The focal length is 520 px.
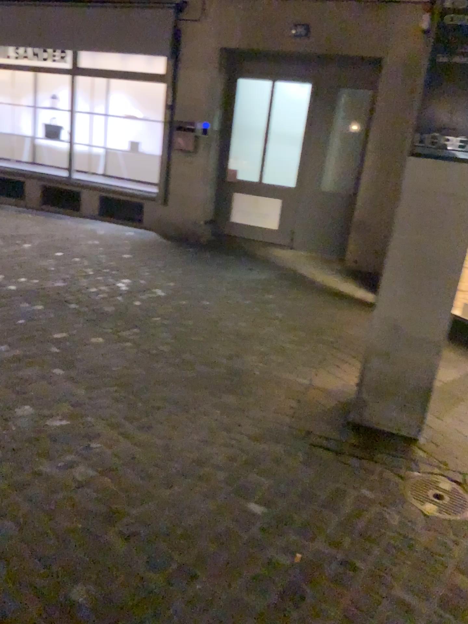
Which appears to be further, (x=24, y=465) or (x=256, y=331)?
(x=256, y=331)

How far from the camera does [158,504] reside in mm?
2018

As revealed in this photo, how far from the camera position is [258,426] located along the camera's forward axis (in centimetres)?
263

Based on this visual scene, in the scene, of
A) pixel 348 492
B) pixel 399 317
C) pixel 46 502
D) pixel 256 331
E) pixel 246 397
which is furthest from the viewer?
pixel 256 331

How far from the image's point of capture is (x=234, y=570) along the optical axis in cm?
174

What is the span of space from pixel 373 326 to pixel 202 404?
0.98 meters

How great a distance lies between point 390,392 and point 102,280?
123 inches

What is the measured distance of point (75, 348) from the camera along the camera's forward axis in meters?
3.40

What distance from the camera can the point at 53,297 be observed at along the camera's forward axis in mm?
4316

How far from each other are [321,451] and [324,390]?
665 mm

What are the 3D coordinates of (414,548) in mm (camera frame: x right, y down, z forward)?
(664, 891, 1913)

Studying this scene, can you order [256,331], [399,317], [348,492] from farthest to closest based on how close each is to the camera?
[256,331]
[399,317]
[348,492]

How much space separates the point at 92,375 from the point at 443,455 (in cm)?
194

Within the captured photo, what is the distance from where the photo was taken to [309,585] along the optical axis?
1.71m

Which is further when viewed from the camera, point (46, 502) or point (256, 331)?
point (256, 331)

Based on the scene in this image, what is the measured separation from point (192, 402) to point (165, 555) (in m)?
1.09

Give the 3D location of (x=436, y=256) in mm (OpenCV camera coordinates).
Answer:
(938, -227, 2412)

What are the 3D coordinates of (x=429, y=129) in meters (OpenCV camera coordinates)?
(0.87, -0.78, 2.31)

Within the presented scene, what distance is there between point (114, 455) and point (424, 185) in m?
1.83

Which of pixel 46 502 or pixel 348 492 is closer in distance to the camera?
pixel 46 502

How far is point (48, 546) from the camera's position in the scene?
70.5 inches

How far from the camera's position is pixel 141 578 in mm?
1692

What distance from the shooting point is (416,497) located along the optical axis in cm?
221
